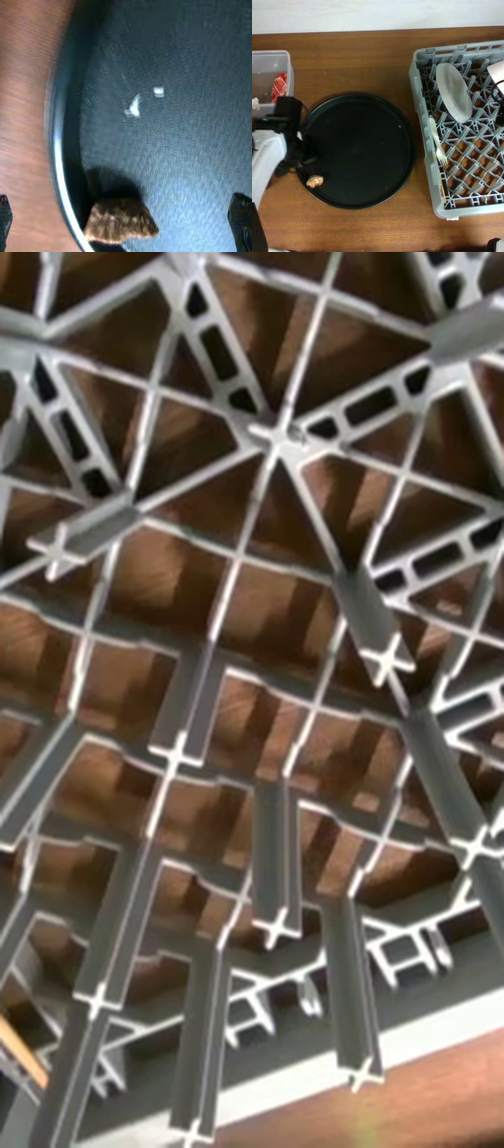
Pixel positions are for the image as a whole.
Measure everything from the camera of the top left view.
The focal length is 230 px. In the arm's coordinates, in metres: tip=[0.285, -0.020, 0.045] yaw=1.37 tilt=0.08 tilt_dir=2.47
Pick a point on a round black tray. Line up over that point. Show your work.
Round black tray: at (59, 140)
Spot straight below the gripper: (117, 148)
Gap right in the image ≈ -0.033 m
Gap up in the image ≈ 0.011 m
Image right, in the arm's axes = (cos(yaw), sin(yaw)) = (cos(1.37), sin(1.37)) = (0.199, 0.980)
Image up, in the arm's axes = (-sin(yaw), cos(yaw)) = (-0.980, 0.199)
Move = gap right × image right + gap up × image up = -0.033 × (0.199, 0.980) + 0.011 × (-0.980, 0.199) = (-0.017, -0.030) m
New position = tip + move = (0.285, -0.020) + (-0.017, -0.030) = (0.268, -0.050) m
Distance to move = √((-0.017)² + (-0.030)²) = 0.034 m
Lined up to begin with (within 0.02 m)? 0.034 ≥ 0.02, so no
